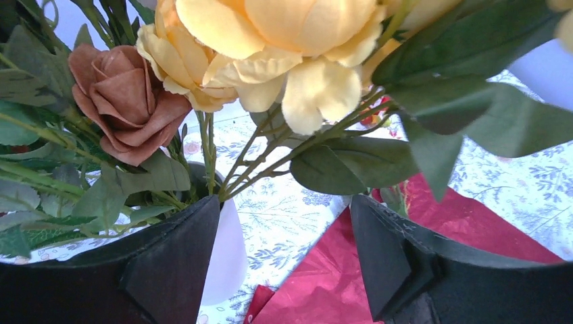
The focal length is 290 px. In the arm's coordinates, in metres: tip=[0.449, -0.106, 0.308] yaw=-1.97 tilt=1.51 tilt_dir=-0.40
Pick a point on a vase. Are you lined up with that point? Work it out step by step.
Vase: pixel (228, 264)
Going straight down, the gripper lands at: (283, 201)
Error right in the image ≈ -0.041 m
Error up in the image ≈ 0.023 m, ignoring height (the point only appears below the landing spot because of the viewpoint)
Image right, in the arm's axes = (cos(yaw), sin(yaw)) = (cos(-1.97), sin(-1.97)) = (-0.389, -0.921)
Image up, in the arm's axes = (-sin(yaw), cos(yaw)) = (0.921, -0.389)
Move = error right * image right + error up * image up = -0.041 * (-0.389, -0.921) + 0.023 * (0.921, -0.389) = (0.037, 0.029) m
Goal = tip + move = (0.449, -0.106) + (0.037, 0.029) = (0.486, -0.077) m
Length of the move = sqrt(0.037^2 + 0.029^2) = 0.047 m
Lined up (within 0.02 m)? 0.047 >= 0.02, so no
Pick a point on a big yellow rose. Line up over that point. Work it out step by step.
Big yellow rose: pixel (180, 57)
Going straight down, the gripper lands at: (283, 201)
Error right in the image ≈ -0.045 m
Error up in the image ≈ 0.022 m
Image right, in the arm's axes = (cos(yaw), sin(yaw)) = (cos(-1.97), sin(-1.97)) = (-0.389, -0.921)
Image up, in the arm's axes = (-sin(yaw), cos(yaw)) = (0.921, -0.389)
Move = error right * image right + error up * image up = -0.045 * (-0.389, -0.921) + 0.022 * (0.921, -0.389) = (0.038, 0.033) m
Goal = tip + move = (0.449, -0.106) + (0.038, 0.033) = (0.487, -0.073) m
Length of the move = sqrt(0.038^2 + 0.033^2) = 0.050 m
Lined up to begin with (within 0.02 m)? 0.050 >= 0.02, so no
